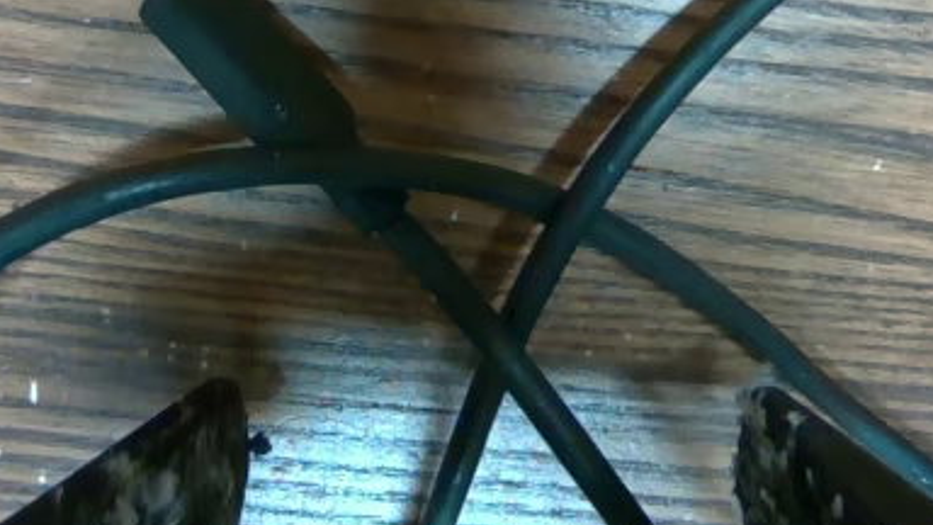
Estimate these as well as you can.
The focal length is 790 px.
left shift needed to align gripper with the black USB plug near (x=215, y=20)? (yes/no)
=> yes
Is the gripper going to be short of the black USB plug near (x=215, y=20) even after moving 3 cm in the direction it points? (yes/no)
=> no
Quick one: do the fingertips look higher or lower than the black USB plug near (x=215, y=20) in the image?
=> lower
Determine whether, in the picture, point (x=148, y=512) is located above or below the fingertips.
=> below
